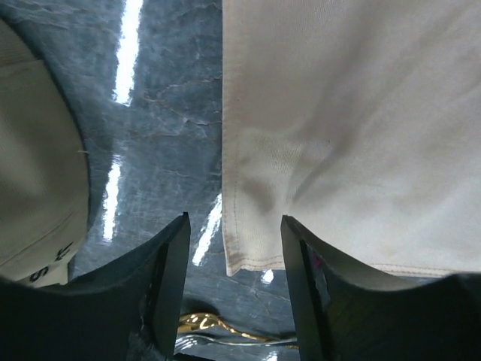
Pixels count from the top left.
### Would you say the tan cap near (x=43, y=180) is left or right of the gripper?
Left, as far as I can tell.

